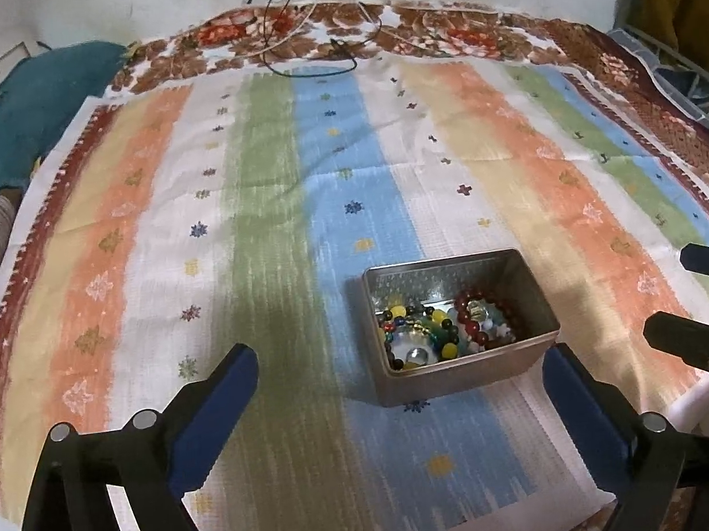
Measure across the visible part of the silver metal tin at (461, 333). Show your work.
Actual size ≈ 10.8 cm
Edges: (448, 257), (471, 387)
Size in the image = √((471 - 448)² + (387 - 257)²) = 132 px
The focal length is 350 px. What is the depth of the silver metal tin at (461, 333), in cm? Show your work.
Depth = focal length × actual size / size in the image = 350 × 10.8 / 132 = 28.6 cm
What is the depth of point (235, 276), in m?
0.321
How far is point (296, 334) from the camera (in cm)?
28.9
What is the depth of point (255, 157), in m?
0.451
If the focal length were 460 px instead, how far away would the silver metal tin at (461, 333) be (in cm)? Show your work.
Depth = focal length × actual size / size in the image = 460 × 10.8 / 132 = 37.6 cm
